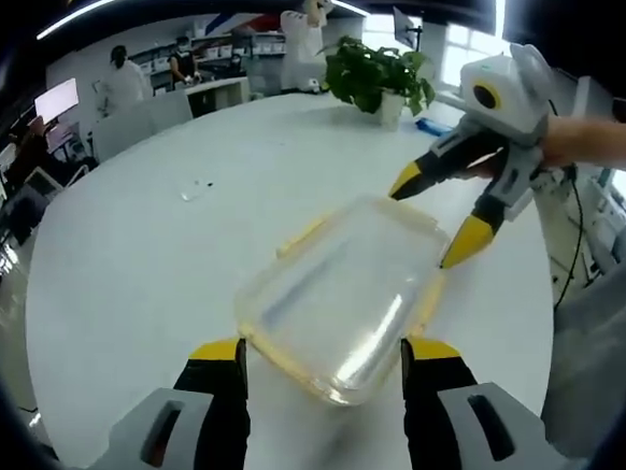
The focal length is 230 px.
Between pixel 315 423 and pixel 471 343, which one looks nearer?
pixel 315 423

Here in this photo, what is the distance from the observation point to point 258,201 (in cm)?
33.3

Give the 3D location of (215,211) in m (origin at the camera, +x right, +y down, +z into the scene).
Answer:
(-0.145, -0.035, 0.317)

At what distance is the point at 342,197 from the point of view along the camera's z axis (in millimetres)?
343

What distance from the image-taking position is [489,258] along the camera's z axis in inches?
9.97

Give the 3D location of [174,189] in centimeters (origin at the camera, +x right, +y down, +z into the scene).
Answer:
(-25.9, -8.3, 36.5)

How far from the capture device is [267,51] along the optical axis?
361.2cm

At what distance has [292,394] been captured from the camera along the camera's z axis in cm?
15.0

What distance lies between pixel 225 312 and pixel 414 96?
817 millimetres

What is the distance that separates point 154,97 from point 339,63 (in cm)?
73.9

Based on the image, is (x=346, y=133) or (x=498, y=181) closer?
(x=498, y=181)

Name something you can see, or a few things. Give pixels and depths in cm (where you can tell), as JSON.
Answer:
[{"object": "white worktop", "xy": [134, 243], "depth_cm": 26.4}, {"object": "clear plastic food container", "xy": [338, 298]}]

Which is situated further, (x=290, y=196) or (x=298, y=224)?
(x=290, y=196)

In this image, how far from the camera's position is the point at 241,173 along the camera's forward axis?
1.305 ft

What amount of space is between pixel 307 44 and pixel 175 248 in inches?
56.99

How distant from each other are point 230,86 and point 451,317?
3386 millimetres

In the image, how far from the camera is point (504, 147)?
0.455ft

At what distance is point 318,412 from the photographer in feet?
0.46
